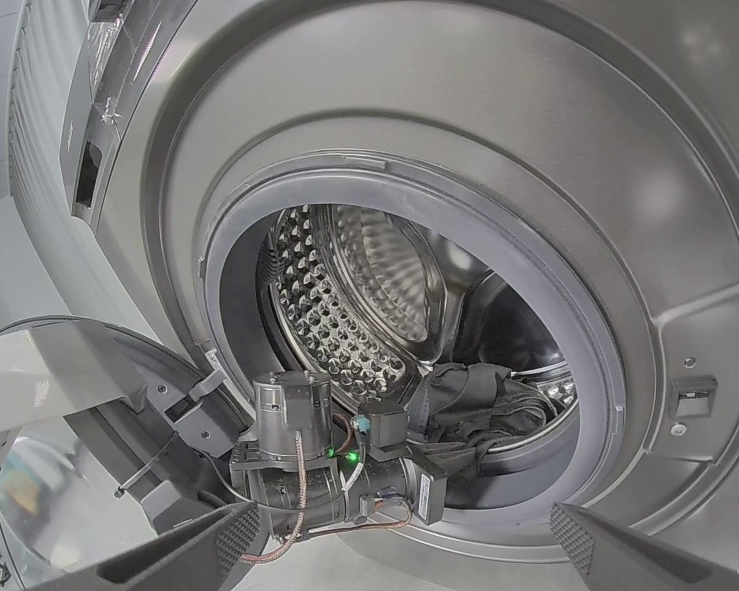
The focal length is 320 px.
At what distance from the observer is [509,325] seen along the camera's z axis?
0.447 metres

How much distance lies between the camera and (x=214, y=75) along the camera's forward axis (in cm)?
14.1

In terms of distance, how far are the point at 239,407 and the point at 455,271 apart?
1.110 ft

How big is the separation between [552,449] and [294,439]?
0.672ft

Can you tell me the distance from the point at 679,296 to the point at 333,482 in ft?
0.733

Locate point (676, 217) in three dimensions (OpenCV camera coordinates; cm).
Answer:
(10.0, -3.0, 7.8)

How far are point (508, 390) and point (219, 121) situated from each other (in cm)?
41.2

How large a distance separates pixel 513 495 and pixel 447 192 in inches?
9.34

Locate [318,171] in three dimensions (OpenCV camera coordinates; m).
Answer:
(-0.023, -0.056, 0.142)

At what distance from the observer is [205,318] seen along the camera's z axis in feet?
0.906

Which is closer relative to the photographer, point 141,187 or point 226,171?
point 226,171

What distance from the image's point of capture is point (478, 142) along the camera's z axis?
0.352 feet

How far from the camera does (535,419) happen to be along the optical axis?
1.080 feet

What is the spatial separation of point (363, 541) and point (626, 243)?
1.844 feet

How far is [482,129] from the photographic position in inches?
4.07

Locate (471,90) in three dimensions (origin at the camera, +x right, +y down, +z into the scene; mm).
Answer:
(33, -71, 97)

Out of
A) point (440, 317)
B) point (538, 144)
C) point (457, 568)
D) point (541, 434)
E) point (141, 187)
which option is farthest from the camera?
point (440, 317)

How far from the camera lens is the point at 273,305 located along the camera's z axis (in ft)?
1.086

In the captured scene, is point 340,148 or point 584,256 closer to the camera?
point 584,256

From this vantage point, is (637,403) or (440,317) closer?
(637,403)

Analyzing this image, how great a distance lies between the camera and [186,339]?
0.325 meters

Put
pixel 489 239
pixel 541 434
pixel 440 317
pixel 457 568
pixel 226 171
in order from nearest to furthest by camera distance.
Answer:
pixel 489 239 → pixel 226 171 → pixel 541 434 → pixel 457 568 → pixel 440 317

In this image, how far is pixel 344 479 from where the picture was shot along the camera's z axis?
20.1 centimetres
